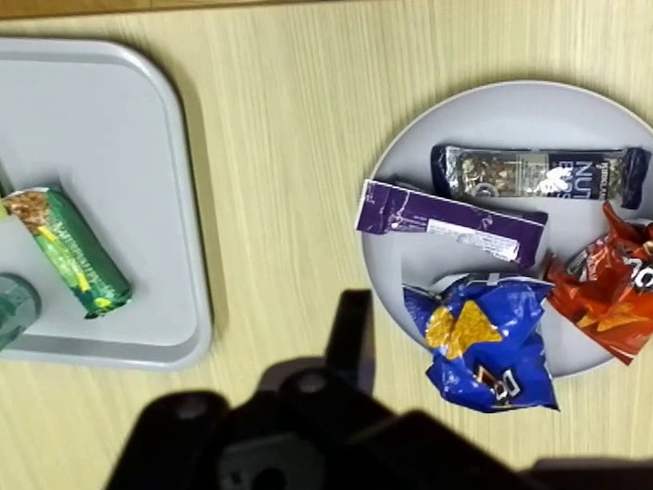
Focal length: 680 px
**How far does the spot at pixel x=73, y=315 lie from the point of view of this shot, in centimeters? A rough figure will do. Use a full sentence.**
Looking through the camera, the spot at pixel x=73, y=315 is about 69 centimeters away.

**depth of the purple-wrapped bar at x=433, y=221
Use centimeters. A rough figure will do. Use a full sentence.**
The purple-wrapped bar at x=433, y=221 lies at roughly 51 centimeters from the camera.

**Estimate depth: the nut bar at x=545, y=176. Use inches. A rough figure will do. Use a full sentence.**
The camera is separated from the nut bar at x=545, y=176 by 19 inches.

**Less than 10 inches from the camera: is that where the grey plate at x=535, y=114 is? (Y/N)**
N.

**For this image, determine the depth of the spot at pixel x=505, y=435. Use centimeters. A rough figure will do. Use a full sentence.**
Along the camera's viewing axis, the spot at pixel x=505, y=435 is 63 centimeters out.

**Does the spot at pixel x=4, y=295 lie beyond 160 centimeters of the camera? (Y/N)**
N.

